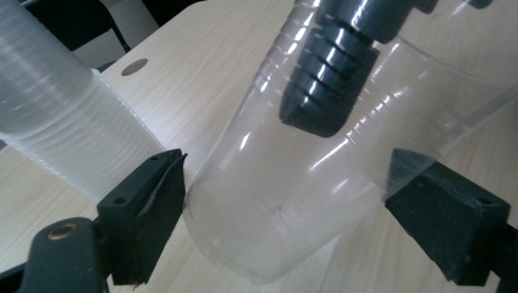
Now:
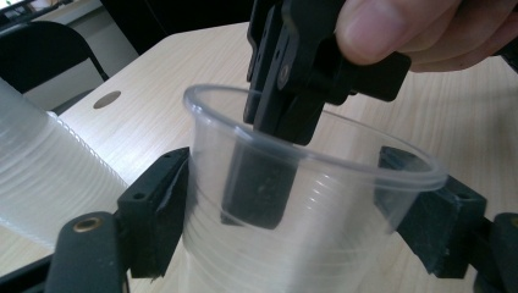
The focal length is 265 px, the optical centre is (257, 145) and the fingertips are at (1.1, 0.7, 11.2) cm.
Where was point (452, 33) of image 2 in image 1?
out of view
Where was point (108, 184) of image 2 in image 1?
[145, 144]
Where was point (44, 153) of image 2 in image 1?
[89, 108]
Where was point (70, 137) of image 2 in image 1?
[111, 95]
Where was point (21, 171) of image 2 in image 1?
[69, 124]
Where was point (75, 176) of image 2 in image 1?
[116, 133]
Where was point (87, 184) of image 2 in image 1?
[127, 142]
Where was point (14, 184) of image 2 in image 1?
[63, 136]
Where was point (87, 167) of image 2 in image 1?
[127, 126]
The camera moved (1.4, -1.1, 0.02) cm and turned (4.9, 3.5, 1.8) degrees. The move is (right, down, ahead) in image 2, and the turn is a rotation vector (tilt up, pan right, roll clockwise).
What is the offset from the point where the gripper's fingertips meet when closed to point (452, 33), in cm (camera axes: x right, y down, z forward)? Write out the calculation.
Same point in image 1: out of view, so can't triangulate
Depth by eye ≈ 9.4 cm
Right of the camera = (x − centre x) × depth ÷ focal length = (452 − 257) × 9.4 ÷ 265 = 6.9 cm
Down from the camera = (y − centre y) × depth ÷ focal length = (33 − 145) × 9.4 ÷ 265 = -4.0 cm
Offset = (right, down, depth) − fingertips = (6.9, -4.0, 9.4) − (1.1, 0.7, 11.2) = (5.8, -4.7, -1.8) cm
Between the fingers? no
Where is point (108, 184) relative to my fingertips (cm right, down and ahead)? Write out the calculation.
Same point in image 1: (145, 144)
Lens distortion: small, but the point shifts too little to triangulate reliably
Depth by eye ≈ 20.0 cm
Right of the camera ≈ -11.4 cm
Down from the camera ≈ 3.0 cm
Offset = (right, down, depth) − fingertips = (-11.4, 3.0, 20.0) − (1.1, 0.7, 11.2) = (-12.5, 2.3, 8.8) cm
Between the fingers? no
